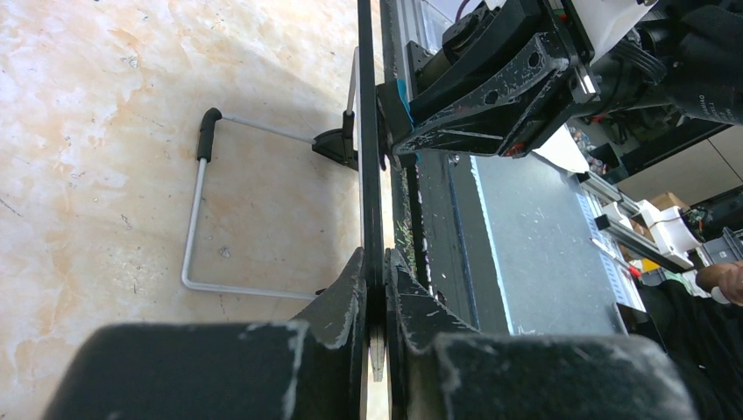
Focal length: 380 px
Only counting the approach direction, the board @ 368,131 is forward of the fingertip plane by 2.5 centimeters.
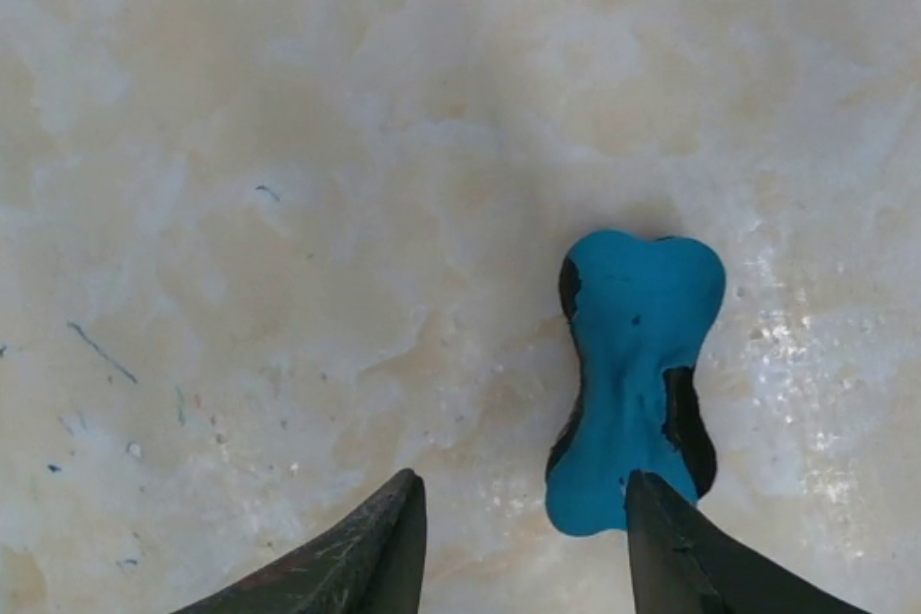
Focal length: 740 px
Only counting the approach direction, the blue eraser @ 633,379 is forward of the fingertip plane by 3.4 centimeters.
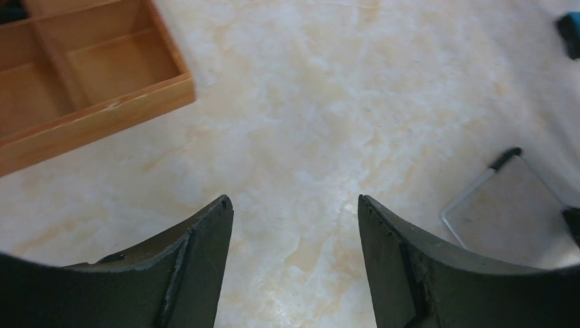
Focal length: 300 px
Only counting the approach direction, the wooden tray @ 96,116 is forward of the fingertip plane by 9.1 centimeters.
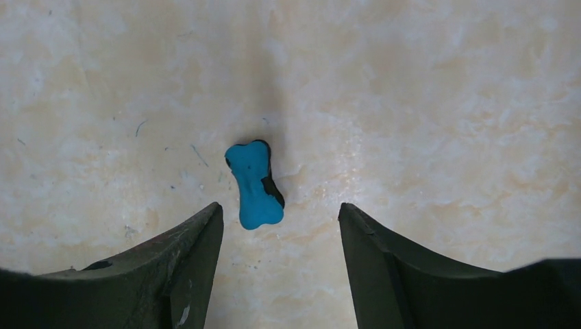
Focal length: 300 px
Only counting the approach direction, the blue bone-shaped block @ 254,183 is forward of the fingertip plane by 6.6 centimeters.
